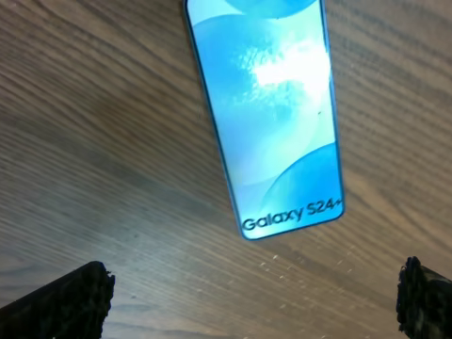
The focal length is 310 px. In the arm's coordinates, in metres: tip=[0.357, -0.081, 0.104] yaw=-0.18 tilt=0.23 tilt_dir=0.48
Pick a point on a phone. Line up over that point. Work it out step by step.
Phone: pixel (260, 39)
Where the gripper would land: (226, 171)
Offset right in the image ≈ 0.020 m
Offset up in the image ≈ 0.078 m
Image right, in the arm's axes = (cos(yaw), sin(yaw)) = (cos(-0.18), sin(-0.18)) = (0.984, -0.179)
Image up, in the arm's axes = (-sin(yaw), cos(yaw)) = (0.179, 0.984)
Move = offset right × image right + offset up × image up = 0.020 × (0.984, -0.179) + 0.078 × (0.179, 0.984) = (0.034, 0.073) m
Target = tip + move = (0.357, -0.081) + (0.034, 0.073) = (0.391, -0.008) m
Length of the move = √(0.034² + 0.073²) = 0.081 m
Lined up before moving (within 0.02 m)? 0.081 ≥ 0.02, so no
